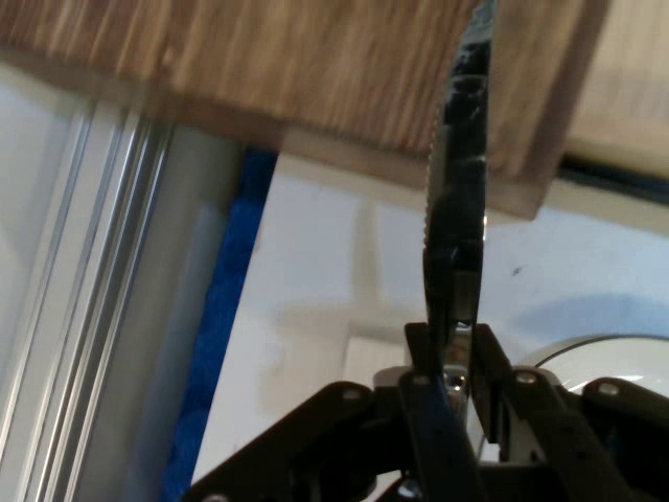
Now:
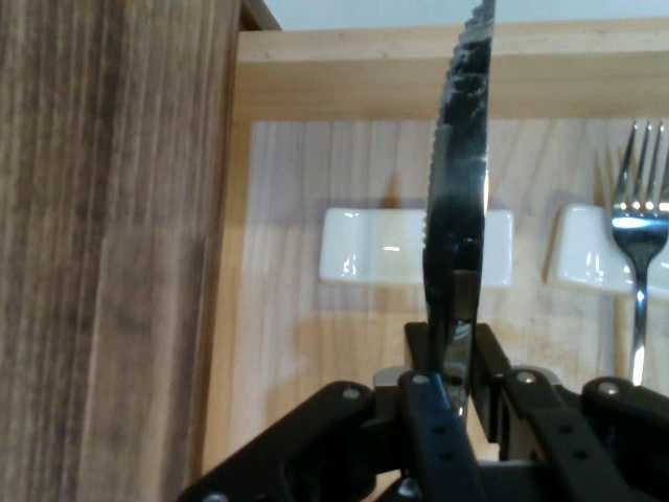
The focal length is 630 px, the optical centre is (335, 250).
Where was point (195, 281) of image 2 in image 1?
out of view
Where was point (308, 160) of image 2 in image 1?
out of view
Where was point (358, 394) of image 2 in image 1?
on the gripper
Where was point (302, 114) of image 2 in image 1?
out of view
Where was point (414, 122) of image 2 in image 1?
out of view
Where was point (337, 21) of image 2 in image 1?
out of view
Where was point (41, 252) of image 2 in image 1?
out of view
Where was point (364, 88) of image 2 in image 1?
out of view
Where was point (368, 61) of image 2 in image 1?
out of view
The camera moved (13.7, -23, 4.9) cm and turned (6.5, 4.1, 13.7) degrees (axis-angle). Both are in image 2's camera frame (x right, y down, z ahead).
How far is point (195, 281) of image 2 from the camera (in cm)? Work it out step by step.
Match in image 1: out of view, so can't triangulate
Depth by eye ≈ 27.0 cm
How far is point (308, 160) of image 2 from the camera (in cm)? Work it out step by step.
Match in image 1: out of view, so can't triangulate
Depth by eye ≈ 37.8 cm
